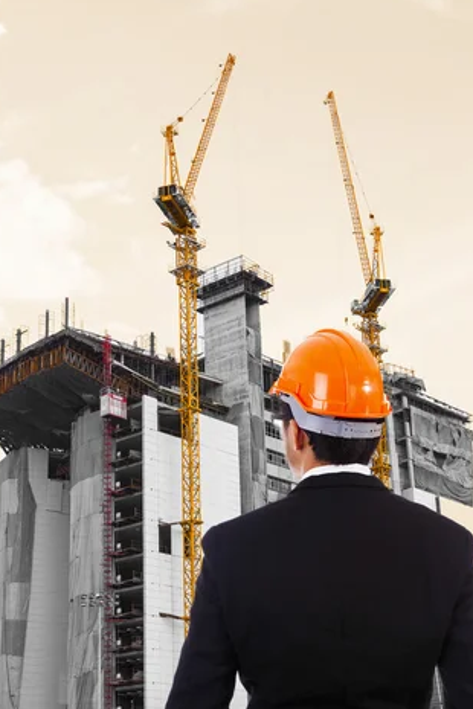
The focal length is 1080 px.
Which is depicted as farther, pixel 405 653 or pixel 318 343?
pixel 318 343

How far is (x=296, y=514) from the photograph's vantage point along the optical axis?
12.9 ft

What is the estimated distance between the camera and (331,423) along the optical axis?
4283 mm

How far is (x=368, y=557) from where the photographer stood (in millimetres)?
3795

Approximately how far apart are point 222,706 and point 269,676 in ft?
0.76

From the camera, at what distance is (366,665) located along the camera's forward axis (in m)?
3.66

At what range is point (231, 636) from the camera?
3.77 meters

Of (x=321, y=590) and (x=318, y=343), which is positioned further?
(x=318, y=343)

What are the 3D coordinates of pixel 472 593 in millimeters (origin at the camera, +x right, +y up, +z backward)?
(863, -878, -3957)

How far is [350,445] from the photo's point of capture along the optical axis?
14.0ft

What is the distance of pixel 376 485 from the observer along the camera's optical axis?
410 centimetres

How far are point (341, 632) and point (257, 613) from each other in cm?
29

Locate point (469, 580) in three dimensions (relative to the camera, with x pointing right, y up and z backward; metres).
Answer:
(0.86, -0.83, -3.98)

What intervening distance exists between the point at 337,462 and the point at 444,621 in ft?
2.50

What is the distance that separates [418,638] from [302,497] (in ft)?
2.13

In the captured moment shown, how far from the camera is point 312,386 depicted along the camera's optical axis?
14.3ft

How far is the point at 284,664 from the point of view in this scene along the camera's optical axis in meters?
3.67

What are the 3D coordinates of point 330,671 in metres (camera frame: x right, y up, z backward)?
(0.32, -1.07, -3.64)

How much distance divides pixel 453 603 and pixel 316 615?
0.53 meters

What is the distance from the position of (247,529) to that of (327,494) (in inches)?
13.1
